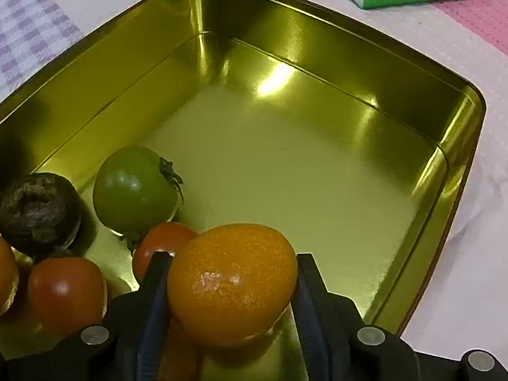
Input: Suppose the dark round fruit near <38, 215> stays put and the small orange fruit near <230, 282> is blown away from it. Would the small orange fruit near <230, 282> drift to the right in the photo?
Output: yes
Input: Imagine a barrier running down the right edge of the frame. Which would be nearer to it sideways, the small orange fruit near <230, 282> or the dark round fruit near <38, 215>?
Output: the small orange fruit
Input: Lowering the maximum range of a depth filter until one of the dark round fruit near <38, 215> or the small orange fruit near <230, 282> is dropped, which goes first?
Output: the dark round fruit
